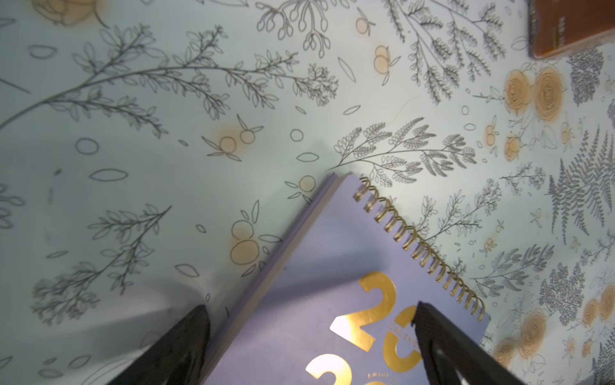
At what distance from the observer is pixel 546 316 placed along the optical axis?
7.94 inches

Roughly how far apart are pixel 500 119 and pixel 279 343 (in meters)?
0.199

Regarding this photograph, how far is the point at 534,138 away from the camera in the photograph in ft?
0.562

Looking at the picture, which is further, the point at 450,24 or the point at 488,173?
the point at 488,173

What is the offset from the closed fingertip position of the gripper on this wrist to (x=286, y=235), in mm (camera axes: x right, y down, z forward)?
(-12, -30, 12)

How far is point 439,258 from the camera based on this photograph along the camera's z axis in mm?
145

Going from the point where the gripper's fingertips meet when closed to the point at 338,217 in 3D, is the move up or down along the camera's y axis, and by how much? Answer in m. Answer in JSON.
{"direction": "up", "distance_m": 0.038}

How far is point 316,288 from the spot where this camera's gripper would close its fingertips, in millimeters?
16

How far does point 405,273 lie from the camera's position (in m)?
0.132

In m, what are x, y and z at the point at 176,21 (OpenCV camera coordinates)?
(-0.053, -0.063, 0.085)

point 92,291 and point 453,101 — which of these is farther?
point 453,101

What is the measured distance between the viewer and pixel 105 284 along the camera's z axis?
8.4cm

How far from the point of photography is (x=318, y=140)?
0.109 m

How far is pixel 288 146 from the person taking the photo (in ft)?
0.342

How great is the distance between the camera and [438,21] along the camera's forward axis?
129 millimetres

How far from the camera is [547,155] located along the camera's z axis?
180 mm

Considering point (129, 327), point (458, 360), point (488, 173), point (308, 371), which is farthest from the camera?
point (488, 173)

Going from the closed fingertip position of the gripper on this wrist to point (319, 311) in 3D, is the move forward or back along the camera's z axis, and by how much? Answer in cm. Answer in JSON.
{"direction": "forward", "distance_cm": 1.7}

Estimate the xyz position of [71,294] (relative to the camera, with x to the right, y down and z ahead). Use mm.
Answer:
(-90, 36, 81)

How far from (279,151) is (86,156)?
0.236ft

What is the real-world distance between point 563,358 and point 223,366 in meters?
0.335

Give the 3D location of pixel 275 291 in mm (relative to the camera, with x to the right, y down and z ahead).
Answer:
(-17, 46, 105)

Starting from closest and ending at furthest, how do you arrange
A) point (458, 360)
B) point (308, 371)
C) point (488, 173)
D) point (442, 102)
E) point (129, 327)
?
point (458, 360) < point (129, 327) < point (308, 371) < point (442, 102) < point (488, 173)

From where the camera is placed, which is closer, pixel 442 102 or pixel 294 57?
pixel 294 57

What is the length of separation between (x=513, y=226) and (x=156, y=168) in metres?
0.242

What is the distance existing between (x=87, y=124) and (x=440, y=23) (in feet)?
0.596

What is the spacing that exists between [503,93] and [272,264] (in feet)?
0.627
